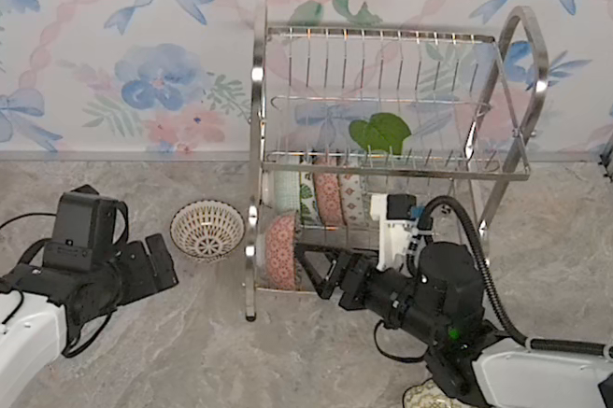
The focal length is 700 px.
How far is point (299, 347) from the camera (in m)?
0.994
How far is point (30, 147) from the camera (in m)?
1.253
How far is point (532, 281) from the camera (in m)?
1.075
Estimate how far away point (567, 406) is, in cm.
59.9
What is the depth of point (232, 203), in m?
1.085
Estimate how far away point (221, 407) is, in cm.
93.9
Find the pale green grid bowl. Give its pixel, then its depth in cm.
(287, 182), 101.7 cm
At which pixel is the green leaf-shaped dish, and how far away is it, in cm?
(385, 133), 87.4 cm
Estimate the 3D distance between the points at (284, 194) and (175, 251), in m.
0.182
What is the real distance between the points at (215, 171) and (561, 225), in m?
0.582
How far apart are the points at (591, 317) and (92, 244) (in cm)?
75.3
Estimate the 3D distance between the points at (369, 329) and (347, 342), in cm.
4.1
